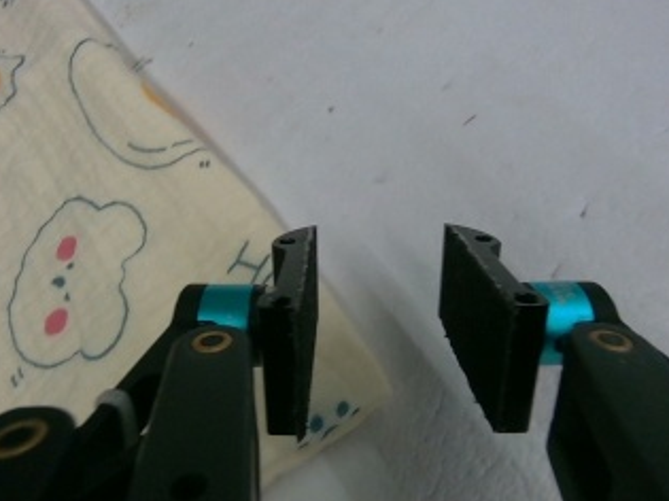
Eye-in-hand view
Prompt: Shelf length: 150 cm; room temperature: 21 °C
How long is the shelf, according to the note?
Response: The shelf is 150 cm long.

Prompt: In this picture, how far from the camera is the folded cream cloth at (43,194) in meters?
Response: 0.162 metres.

Prompt: the surface at (126,49) vs the surface at (553,102), which is further away
Response: The surface at (126,49).

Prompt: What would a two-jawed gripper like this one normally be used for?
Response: It is used for grasping and moving objects.

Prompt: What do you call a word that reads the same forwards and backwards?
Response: A palindrome

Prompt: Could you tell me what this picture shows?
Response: An open black gripper with teal bands is held above a pale white surface, with a cream cloth printed with cartoon drawings on the left.

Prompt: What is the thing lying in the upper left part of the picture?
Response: It is a piece of fabric with cartoon drawings on it.

